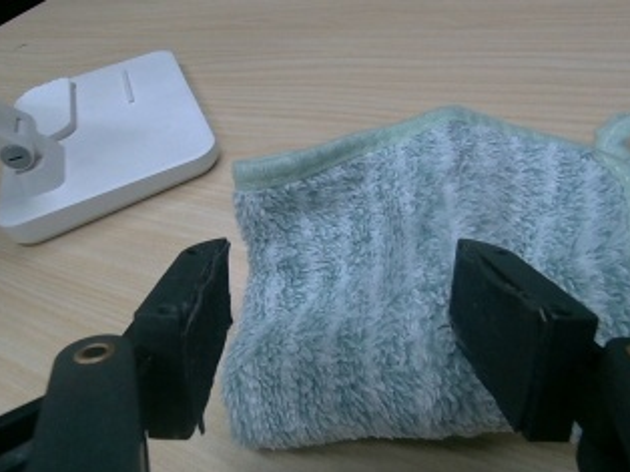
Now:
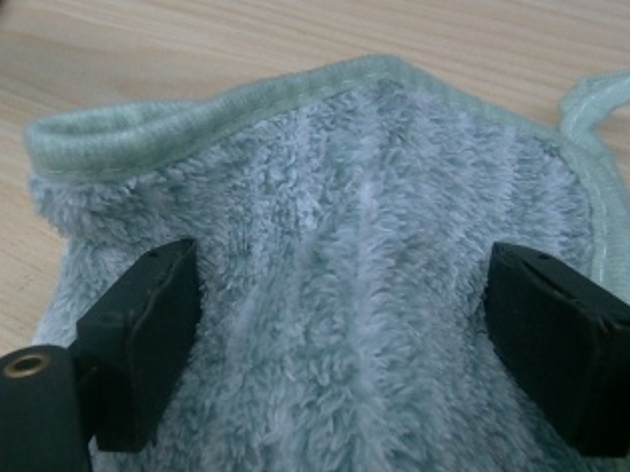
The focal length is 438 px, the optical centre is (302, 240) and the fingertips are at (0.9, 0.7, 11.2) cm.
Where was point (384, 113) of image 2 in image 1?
[455, 140]
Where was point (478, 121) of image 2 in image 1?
[526, 142]
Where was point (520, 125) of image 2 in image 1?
[561, 142]
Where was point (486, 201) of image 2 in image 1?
[536, 195]
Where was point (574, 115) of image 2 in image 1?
[607, 136]
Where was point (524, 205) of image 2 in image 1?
[567, 192]
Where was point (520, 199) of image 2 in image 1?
[563, 189]
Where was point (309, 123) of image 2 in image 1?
[404, 153]
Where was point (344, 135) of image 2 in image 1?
[428, 157]
